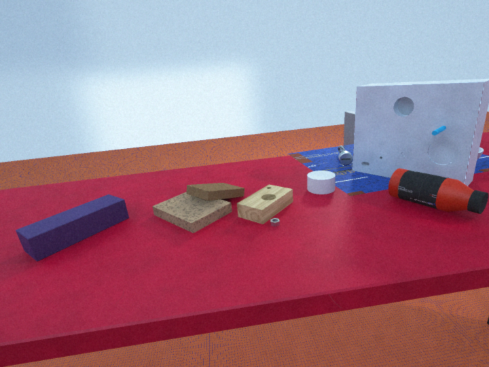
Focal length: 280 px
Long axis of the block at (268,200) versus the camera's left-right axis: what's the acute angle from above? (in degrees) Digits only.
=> 51
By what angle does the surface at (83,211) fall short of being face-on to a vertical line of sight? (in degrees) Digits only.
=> 1
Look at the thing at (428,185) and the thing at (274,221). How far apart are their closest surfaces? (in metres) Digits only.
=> 0.19
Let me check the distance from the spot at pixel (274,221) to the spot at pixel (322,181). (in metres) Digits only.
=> 0.14
